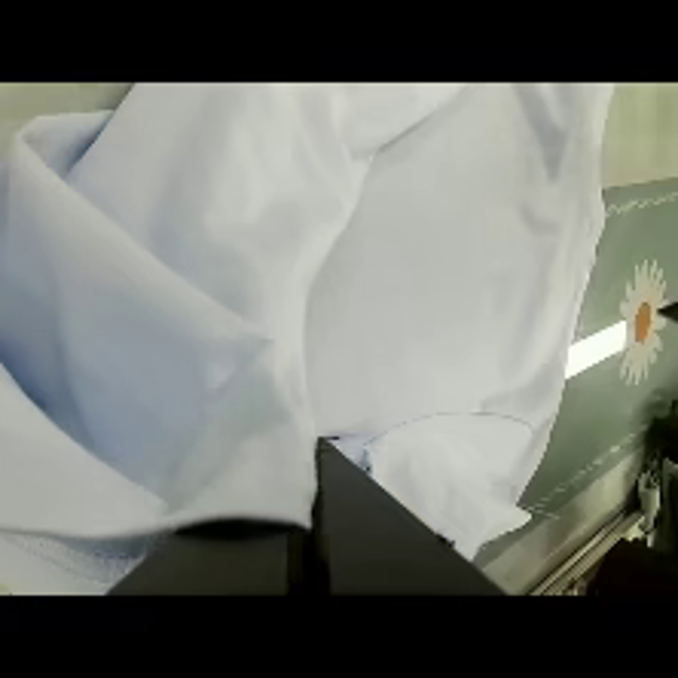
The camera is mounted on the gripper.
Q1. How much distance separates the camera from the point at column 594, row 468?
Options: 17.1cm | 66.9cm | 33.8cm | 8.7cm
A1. 66.9cm

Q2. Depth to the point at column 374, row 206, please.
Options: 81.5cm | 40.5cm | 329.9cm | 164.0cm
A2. 40.5cm

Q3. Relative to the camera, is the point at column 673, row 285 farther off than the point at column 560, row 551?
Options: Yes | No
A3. Yes

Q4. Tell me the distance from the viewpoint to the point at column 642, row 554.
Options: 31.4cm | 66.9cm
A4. 66.9cm

